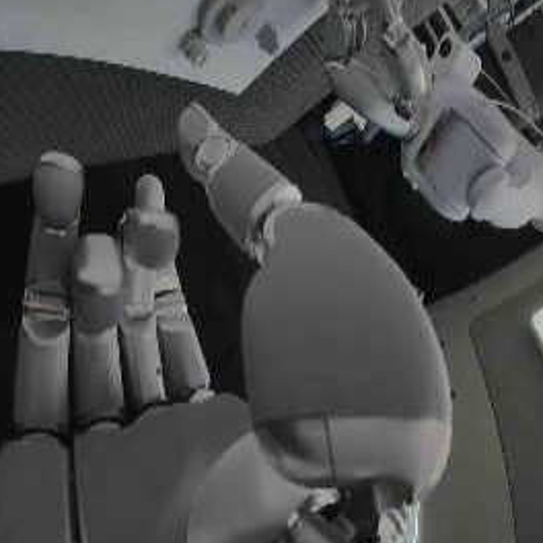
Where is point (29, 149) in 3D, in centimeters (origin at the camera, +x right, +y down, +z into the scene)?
(-20.0, -8.1, 16.3)

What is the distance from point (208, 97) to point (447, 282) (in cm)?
335.1

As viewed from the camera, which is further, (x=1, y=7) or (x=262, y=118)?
(x=262, y=118)

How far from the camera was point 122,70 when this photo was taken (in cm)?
17.4

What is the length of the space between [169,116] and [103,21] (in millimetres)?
172

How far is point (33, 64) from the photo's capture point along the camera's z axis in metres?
0.108

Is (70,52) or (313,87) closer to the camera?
(70,52)

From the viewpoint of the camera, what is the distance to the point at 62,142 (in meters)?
0.190

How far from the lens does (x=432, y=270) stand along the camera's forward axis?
2942mm

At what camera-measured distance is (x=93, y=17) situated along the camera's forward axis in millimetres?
112

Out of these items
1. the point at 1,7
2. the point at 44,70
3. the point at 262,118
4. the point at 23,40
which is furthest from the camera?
the point at 262,118

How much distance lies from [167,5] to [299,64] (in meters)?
0.289

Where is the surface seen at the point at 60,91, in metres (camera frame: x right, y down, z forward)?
(-0.150, -0.105, 0.143)

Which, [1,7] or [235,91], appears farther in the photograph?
[235,91]

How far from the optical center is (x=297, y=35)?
295 millimetres

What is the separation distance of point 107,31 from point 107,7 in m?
0.018

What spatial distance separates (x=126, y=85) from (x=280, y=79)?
0.897 ft

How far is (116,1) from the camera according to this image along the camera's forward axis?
0.114m

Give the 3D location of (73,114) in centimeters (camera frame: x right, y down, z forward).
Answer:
(-16.0, -10.4, 17.3)

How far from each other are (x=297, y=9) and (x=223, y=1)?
0.123 m

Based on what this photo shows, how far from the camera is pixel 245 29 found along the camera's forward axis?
7.54 inches

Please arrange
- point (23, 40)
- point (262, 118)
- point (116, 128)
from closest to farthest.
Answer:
1. point (23, 40)
2. point (116, 128)
3. point (262, 118)

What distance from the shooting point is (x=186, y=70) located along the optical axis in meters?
0.229
